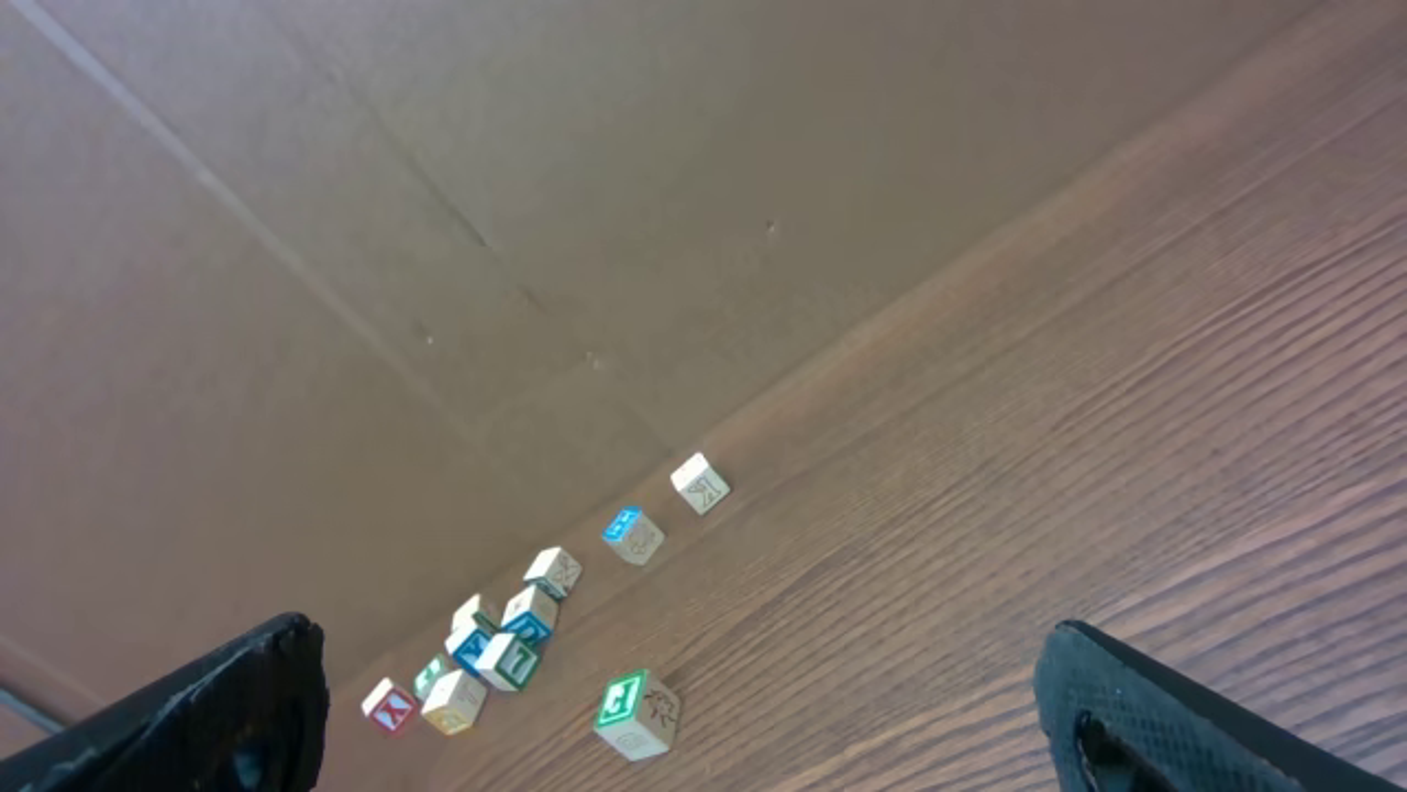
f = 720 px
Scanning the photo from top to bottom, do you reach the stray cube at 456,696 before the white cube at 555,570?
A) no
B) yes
A
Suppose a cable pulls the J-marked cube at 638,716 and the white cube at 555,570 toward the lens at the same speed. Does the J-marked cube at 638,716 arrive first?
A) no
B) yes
B
